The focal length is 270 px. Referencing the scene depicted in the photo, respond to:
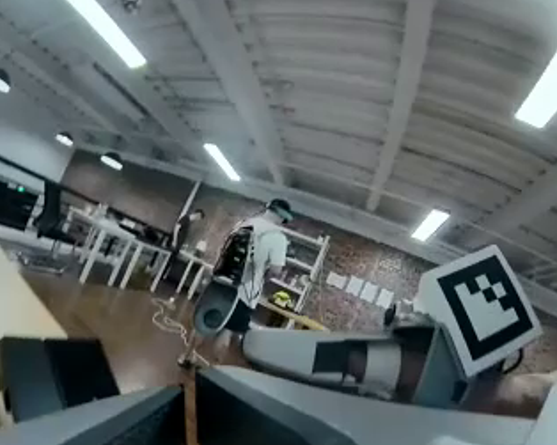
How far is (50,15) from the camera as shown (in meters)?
2.060

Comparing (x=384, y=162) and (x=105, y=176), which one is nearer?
(x=384, y=162)

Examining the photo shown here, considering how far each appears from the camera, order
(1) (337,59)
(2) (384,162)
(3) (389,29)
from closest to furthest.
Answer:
1. (3) (389,29)
2. (1) (337,59)
3. (2) (384,162)

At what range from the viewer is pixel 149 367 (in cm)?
165.8

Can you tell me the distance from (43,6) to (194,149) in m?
3.341

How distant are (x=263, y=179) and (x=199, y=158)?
1.313 m

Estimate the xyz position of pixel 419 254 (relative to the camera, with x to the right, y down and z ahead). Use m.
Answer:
(2.432, 0.512, 4.657)

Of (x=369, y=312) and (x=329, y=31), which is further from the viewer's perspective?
(x=369, y=312)

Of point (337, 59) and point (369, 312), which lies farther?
point (369, 312)

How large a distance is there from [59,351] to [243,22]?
2785mm

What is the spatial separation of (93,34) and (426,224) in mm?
4755

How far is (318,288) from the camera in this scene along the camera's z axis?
15.657 ft

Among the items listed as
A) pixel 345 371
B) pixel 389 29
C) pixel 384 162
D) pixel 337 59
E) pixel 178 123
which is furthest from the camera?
pixel 178 123

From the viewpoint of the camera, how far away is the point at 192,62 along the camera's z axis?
2906mm

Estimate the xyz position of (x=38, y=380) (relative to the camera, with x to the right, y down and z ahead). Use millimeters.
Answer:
(-182, 131, 134)

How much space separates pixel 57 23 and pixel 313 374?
13.061ft

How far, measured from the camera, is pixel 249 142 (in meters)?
4.564

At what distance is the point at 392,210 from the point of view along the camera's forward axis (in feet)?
15.594

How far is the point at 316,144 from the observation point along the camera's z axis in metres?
3.947

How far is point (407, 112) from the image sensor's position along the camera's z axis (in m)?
2.214

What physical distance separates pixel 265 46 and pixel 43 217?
2.908 m

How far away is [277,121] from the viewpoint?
12.127ft

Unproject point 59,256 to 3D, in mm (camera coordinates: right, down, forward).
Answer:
(-2967, 456, 2829)
